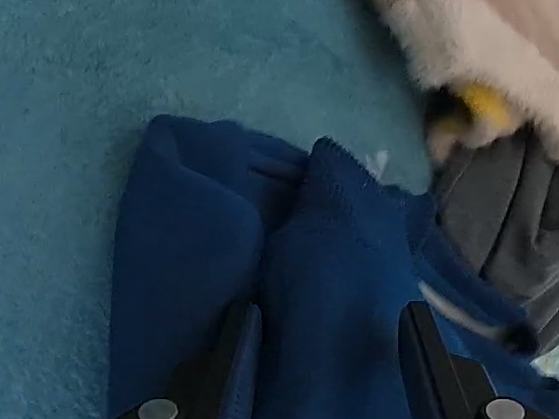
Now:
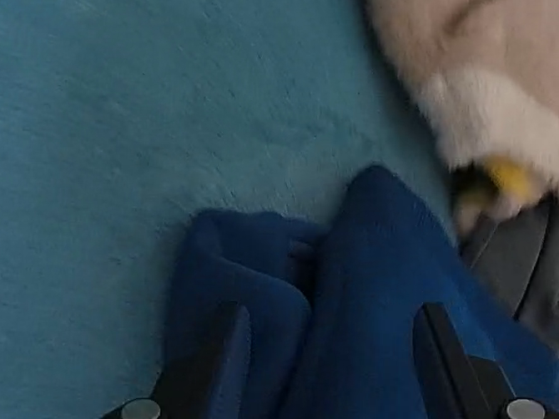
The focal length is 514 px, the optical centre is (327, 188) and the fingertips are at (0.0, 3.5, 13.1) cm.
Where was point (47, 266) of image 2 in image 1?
out of view
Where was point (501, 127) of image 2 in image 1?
[475, 50]
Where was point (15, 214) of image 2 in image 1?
out of view
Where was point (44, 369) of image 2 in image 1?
out of view
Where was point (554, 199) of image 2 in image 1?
[531, 130]
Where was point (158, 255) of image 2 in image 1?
[111, 162]
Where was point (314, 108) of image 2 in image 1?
[280, 20]
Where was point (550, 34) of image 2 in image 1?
out of view
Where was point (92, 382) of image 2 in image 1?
[37, 298]
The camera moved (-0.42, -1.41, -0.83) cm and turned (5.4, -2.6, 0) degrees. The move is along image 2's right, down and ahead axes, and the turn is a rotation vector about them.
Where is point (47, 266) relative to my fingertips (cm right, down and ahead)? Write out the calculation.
Same point in image 1: out of view, so can't triangulate
Depth by eye ~ 11.7 cm
Right of the camera ~ -7.2 cm
Down from the camera ~ 2.0 cm
Offset = (right, down, depth) - fingertips = (-7.2, 2.0, 11.7) - (0.0, 3.5, 13.1) = (-7.2, -1.5, -1.4) cm
Would closing now pinch that exact spot? no
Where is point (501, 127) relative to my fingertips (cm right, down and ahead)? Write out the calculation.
Same point in image 1: (475, 50)
Lens distortion: too large to triangulate
Depth by eye ~ 23.9 cm
Right of the camera ~ 8.5 cm
Down from the camera ~ -3.0 cm
Offset = (right, down, depth) - fingertips = (8.5, -3.0, 23.9) - (0.0, 3.5, 13.1) = (8.5, -6.5, 10.8) cm
Would closing now pinch that exact spot? no
